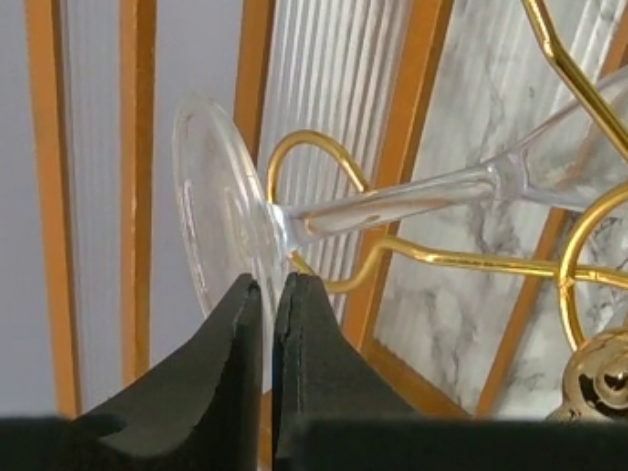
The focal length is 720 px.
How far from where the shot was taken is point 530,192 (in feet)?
0.624

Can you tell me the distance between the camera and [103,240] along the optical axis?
0.369 meters

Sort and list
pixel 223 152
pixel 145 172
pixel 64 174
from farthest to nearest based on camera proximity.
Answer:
pixel 64 174 → pixel 145 172 → pixel 223 152

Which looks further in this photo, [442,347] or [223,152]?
[442,347]

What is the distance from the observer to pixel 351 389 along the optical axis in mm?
87

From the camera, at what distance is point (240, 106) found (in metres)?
0.464

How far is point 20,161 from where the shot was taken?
1.786ft

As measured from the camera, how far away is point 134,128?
11.71 inches

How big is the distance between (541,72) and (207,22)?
233mm

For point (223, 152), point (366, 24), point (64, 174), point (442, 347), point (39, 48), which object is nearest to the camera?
point (223, 152)

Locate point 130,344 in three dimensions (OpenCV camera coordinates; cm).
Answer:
(-9.4, 5.6, 37.0)

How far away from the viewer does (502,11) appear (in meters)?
0.478

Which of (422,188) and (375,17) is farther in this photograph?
(375,17)

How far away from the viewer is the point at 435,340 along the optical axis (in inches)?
24.78

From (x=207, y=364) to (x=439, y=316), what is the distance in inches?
21.14

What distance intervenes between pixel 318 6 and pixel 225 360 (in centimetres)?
53.7

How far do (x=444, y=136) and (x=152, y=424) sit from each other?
49.6 centimetres

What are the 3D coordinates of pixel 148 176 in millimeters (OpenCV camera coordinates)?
(-72, -26, 312)

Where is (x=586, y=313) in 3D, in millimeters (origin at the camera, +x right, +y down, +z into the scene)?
(192, 54, 506)

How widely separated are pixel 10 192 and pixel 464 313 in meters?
0.374

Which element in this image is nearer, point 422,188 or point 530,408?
point 422,188

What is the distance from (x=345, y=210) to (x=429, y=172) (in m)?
0.409

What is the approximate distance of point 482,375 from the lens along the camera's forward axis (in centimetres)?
59.9
